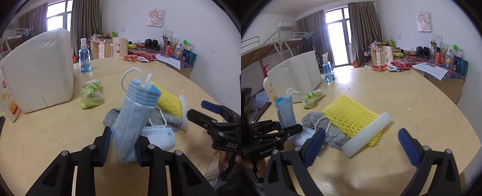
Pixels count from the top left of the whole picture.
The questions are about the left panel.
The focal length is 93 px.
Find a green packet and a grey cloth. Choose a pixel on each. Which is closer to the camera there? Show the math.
Green packet: at (91, 95), depth ≈ 16.9 cm
Grey cloth: at (173, 120), depth ≈ 14.5 cm
Comparison: 14.5 < 16.9
Closer: grey cloth
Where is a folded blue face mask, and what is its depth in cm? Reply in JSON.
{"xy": [132, 117], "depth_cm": 7.3}
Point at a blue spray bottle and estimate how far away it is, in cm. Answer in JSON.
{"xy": [85, 60], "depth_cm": 28.0}
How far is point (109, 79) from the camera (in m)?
0.275
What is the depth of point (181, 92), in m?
0.262
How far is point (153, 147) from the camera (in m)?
0.075
